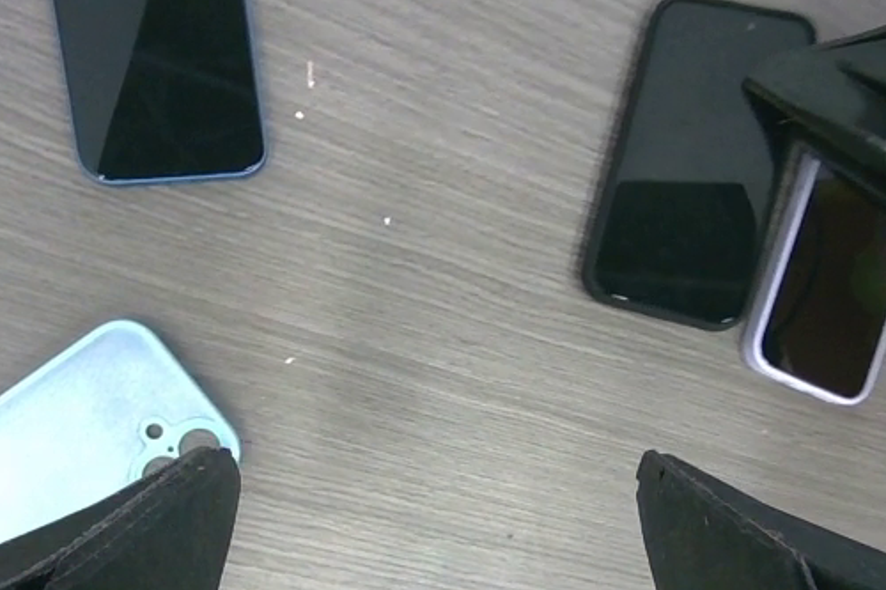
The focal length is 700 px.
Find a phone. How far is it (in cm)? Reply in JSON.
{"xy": [672, 250], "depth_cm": 32.6}
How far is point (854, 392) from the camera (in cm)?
35.6
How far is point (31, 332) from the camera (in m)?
0.263
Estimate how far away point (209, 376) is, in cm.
28.1
